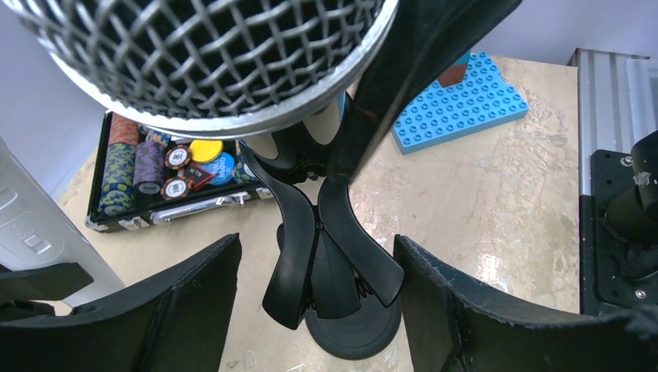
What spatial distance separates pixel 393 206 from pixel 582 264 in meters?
0.23

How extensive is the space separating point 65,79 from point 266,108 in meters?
0.59

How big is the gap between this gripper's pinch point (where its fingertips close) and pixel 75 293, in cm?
15.7

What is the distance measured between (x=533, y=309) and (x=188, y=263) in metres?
0.10

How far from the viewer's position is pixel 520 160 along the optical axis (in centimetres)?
45.0

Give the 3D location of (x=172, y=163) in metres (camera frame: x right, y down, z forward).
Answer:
(-0.226, -0.036, 0.465)

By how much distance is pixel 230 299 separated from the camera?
0.13 meters

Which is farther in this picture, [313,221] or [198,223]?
[198,223]

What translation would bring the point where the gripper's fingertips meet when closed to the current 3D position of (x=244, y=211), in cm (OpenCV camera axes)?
(-11.4, 0.7, 30.3)

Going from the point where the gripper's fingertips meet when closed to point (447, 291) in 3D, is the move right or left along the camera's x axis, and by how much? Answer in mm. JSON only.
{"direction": "right", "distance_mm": 37}

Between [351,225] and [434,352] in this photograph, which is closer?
[434,352]

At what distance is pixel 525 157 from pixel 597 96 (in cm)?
15.9

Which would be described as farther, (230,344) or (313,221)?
(230,344)

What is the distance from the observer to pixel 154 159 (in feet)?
1.50

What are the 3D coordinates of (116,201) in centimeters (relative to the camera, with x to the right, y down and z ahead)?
(-28.2, 1.7, 42.9)

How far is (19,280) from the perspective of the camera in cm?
16.6

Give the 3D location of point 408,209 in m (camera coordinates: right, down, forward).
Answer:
(0.096, 0.027, 0.431)

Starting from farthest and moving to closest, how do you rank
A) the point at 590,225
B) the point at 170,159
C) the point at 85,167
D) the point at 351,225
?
the point at 85,167 > the point at 170,159 > the point at 590,225 > the point at 351,225

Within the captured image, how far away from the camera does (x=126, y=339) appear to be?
0.07 metres

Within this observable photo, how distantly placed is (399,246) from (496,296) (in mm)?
57

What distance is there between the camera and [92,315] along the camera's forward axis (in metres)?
0.07

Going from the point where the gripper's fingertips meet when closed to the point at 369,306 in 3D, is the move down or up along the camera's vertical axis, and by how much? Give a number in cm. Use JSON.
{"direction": "down", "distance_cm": 10.7}

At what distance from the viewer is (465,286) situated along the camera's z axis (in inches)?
3.46

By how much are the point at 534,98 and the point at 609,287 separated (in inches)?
11.14

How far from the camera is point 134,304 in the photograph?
0.245 ft

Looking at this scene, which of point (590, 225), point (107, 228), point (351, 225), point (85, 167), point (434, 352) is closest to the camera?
point (434, 352)

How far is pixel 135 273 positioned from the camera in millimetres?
424
